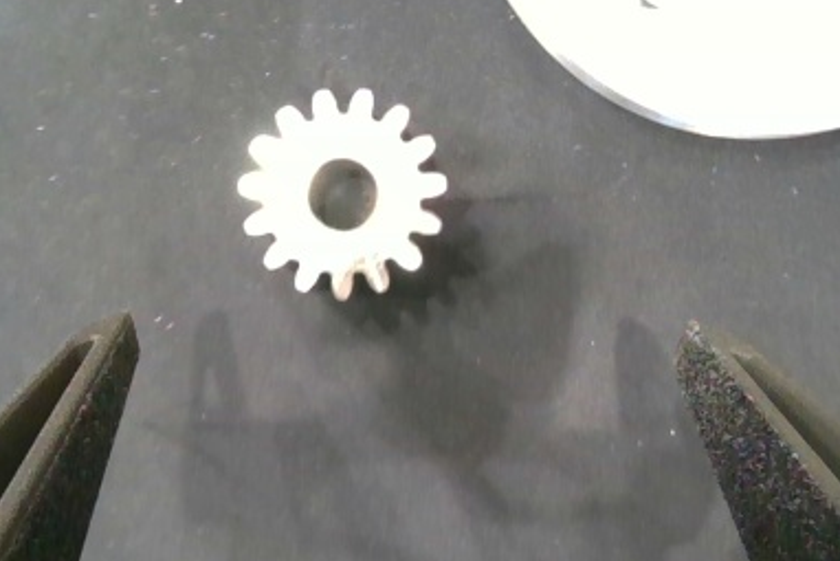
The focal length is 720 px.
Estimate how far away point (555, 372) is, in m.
0.174
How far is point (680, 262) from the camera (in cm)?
16.8
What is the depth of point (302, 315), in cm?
17.5
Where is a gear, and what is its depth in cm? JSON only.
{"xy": [335, 139], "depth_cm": 14.2}
